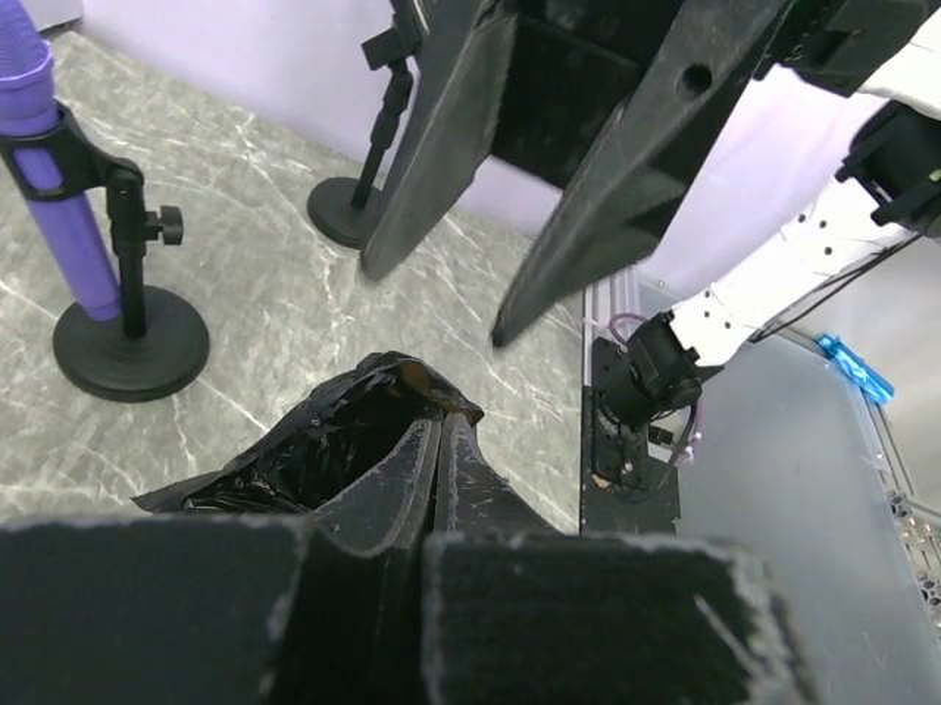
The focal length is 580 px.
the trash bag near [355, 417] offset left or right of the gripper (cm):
left 2.2
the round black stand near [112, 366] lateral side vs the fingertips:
left
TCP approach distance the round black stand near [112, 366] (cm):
20.0
